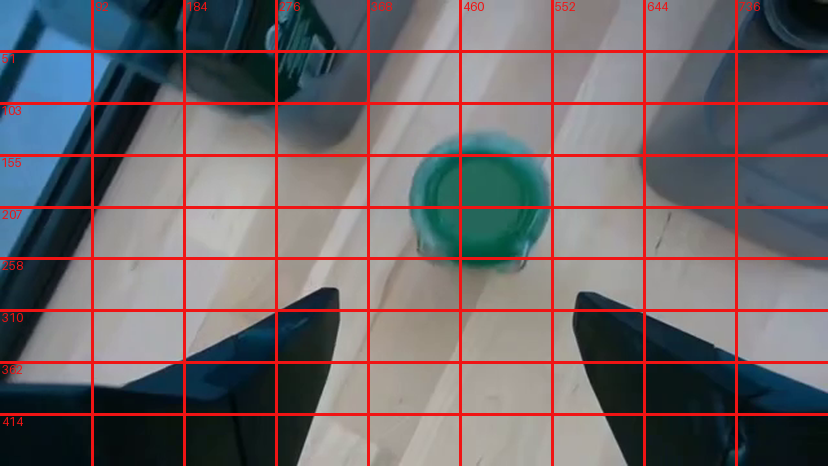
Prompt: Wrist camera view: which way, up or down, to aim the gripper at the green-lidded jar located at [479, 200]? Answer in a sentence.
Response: Shift up.

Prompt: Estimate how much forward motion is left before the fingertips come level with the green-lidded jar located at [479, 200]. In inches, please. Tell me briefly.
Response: Approx. 1.2 inches.

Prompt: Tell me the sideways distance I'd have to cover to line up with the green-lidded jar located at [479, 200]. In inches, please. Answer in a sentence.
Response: My estimate is 0.4 inches right.

